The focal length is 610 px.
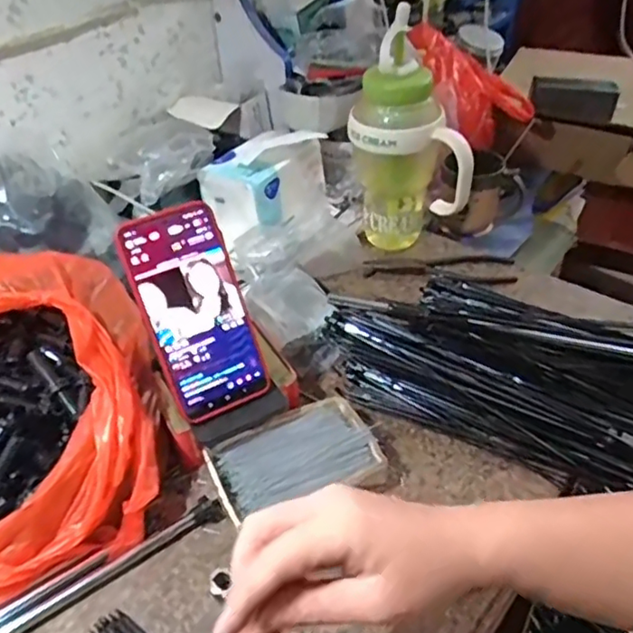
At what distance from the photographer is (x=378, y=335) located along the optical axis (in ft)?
1.867

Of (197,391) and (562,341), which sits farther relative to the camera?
(562,341)

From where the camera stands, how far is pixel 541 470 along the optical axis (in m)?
0.504

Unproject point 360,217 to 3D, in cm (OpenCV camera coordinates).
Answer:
(5.8, -13.0, 80.0)

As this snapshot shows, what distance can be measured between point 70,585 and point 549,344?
1.464 feet

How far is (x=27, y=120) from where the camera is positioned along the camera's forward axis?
0.715 meters

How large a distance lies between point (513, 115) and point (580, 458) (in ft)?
1.959

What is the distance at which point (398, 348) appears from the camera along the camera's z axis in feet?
1.847

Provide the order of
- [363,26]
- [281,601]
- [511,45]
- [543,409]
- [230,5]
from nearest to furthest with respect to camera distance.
[281,601], [543,409], [230,5], [363,26], [511,45]

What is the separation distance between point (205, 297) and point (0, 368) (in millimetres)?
203

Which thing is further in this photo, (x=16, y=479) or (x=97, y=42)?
(x=97, y=42)

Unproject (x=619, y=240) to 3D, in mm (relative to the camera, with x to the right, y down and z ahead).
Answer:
(692, -172, 1383)

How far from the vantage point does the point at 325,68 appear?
31.62 inches

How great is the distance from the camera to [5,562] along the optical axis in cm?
41.9

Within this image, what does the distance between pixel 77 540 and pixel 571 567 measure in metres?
0.326

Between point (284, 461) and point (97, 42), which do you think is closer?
point (284, 461)

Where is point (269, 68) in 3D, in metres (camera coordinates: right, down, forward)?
(-0.066, -0.343, 0.842)

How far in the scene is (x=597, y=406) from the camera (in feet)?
1.710

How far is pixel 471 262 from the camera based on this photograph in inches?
28.97

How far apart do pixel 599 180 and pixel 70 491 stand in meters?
1.044

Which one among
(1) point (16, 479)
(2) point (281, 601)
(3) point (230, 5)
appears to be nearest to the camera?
(2) point (281, 601)

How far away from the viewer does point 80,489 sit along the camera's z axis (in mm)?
438

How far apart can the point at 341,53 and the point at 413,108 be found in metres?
0.247
